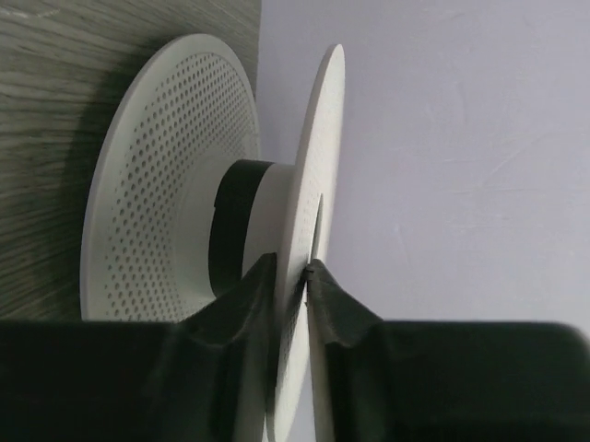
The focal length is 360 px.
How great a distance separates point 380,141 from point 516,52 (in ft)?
0.395

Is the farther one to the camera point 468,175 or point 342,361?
point 468,175

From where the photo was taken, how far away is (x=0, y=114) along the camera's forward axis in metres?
0.099

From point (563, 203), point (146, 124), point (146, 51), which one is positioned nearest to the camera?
point (146, 124)

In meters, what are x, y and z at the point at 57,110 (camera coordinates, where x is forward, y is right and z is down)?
(0.116, -0.077, -0.036)

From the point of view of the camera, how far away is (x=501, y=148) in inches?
11.56

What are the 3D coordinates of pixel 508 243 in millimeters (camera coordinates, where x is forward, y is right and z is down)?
(311, 184, 20)

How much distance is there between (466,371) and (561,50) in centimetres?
33.2

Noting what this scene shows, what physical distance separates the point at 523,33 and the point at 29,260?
0.339 meters

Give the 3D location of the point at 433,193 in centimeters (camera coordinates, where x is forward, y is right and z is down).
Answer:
(31.3, 12.0, -2.3)

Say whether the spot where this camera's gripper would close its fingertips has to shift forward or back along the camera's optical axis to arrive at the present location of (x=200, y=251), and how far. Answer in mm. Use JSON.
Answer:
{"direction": "forward", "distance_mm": 19}

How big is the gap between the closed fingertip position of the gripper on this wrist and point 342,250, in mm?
199

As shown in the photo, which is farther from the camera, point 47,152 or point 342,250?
point 342,250

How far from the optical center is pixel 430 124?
0.984 feet

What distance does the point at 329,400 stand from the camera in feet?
0.198

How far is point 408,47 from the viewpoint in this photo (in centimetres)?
28.8

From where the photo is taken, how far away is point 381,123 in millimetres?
307

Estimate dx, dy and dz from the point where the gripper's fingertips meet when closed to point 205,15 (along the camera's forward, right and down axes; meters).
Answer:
(0.043, -0.046, -0.129)

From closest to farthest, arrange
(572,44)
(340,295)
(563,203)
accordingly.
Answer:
(340,295), (572,44), (563,203)

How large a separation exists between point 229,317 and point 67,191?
0.082m

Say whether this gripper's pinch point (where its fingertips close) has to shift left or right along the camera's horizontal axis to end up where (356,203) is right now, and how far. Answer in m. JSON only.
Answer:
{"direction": "right", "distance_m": 0.057}

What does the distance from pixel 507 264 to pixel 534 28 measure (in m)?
0.190

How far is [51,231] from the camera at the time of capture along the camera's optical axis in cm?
12.0

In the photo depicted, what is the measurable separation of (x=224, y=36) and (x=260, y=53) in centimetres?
8.6

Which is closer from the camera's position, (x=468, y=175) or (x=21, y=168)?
(x=21, y=168)

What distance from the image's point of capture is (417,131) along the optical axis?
30.3 cm

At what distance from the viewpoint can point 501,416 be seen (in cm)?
3.0
